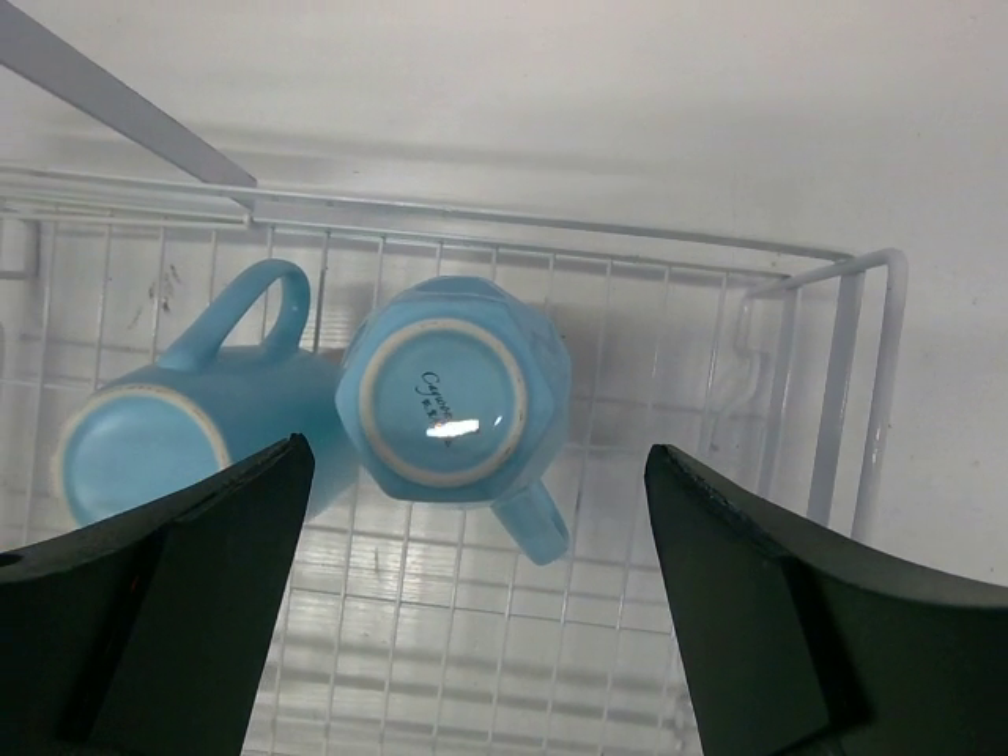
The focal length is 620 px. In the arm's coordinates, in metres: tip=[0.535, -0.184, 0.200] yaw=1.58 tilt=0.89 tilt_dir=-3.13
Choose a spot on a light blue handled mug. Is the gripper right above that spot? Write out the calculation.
Light blue handled mug: pixel (452, 394)
Spot straight below the gripper: (481, 446)
Error right in the image: about -0.009 m
Error up in the image: about 0.014 m
Image right, in the arm's axes = (cos(yaw), sin(yaw)) = (cos(1.58), sin(1.58)) = (-0.009, 1.000)
Image up, in the arm's axes = (-sin(yaw), cos(yaw)) = (-1.000, -0.009)
Move = error right * image right + error up * image up = -0.009 * (-0.009, 1.000) + 0.014 * (-1.000, -0.009) = (-0.014, -0.009) m
Target = tip + move = (0.535, -0.184) + (-0.014, -0.009) = (0.521, -0.193) m
Distance to move = sqrt((-0.014)^2 + (-0.009)^2) = 0.017 m
Lined up (within 0.02 m)? 0.017 < 0.02, so yes
